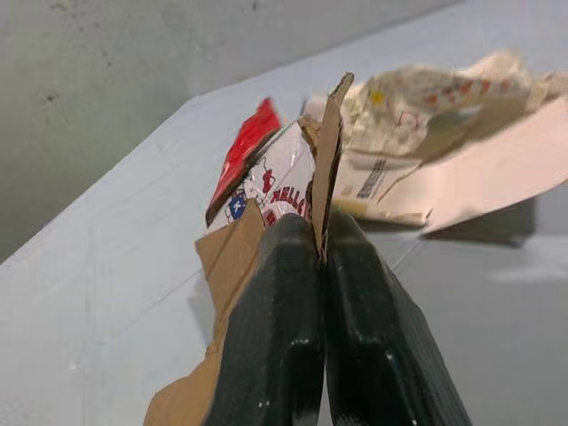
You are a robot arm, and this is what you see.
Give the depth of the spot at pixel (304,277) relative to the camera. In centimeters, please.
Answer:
approximately 6.6 centimeters
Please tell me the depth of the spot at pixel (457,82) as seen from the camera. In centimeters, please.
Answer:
approximately 22.1 centimeters
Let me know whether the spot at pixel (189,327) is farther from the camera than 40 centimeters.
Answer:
no
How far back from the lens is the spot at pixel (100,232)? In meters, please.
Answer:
approximately 0.372 meters
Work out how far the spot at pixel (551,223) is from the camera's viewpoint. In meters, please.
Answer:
approximately 0.179 meters
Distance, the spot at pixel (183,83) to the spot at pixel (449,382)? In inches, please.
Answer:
approximately 34.7 inches
